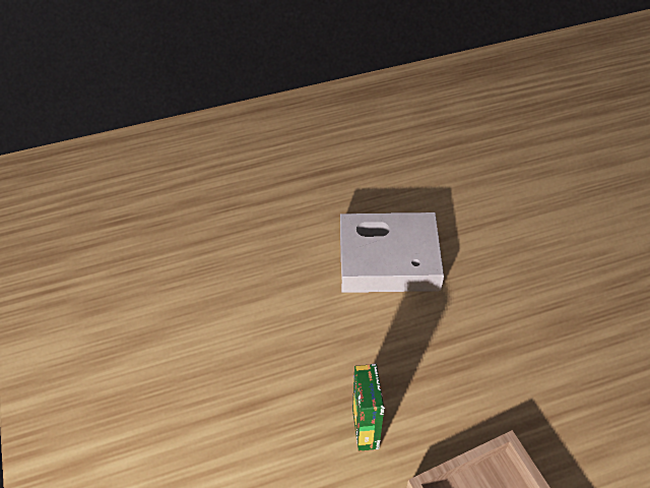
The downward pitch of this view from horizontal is 52°.
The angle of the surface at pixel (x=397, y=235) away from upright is 90°.
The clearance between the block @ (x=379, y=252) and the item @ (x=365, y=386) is 0.10 m.
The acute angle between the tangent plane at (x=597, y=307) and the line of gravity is 90°.
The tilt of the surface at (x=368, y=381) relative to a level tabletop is 0°.
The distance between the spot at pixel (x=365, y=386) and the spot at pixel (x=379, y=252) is 0.15 m.
